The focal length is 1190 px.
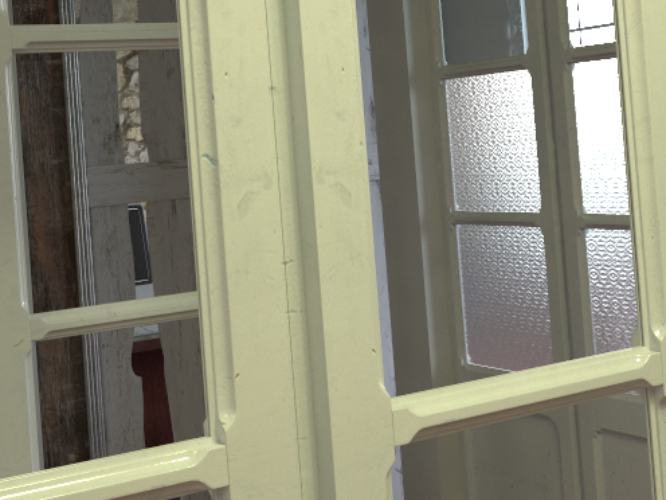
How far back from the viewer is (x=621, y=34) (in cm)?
123

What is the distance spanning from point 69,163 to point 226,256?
2517mm

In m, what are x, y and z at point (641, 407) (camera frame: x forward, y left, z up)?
(3.10, -0.75, -0.38)

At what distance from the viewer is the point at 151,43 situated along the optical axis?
6.10 ft

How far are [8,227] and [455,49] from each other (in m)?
2.04

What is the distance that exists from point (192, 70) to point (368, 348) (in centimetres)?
29

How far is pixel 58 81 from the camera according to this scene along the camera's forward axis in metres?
3.35

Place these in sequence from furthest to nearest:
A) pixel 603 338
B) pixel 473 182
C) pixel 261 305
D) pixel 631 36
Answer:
pixel 473 182 → pixel 603 338 → pixel 631 36 → pixel 261 305

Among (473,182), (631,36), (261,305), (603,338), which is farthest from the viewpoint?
(473,182)

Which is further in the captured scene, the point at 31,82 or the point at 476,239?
the point at 476,239

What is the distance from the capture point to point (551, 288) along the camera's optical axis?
3.30 meters

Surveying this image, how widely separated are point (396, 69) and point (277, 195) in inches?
104

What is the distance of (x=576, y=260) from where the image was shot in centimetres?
321

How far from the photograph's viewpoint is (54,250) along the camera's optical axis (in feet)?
11.1

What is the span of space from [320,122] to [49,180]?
2478 mm

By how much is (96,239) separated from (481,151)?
1147mm

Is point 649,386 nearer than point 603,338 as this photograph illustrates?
Yes

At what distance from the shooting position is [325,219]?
1.02 m

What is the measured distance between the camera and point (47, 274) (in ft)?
11.0

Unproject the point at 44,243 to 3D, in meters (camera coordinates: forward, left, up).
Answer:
(3.35, 0.82, 0.01)

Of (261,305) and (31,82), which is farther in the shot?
(31,82)

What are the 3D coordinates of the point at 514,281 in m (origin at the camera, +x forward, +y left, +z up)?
(3.43, -0.50, -0.08)

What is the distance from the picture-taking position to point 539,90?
3238mm
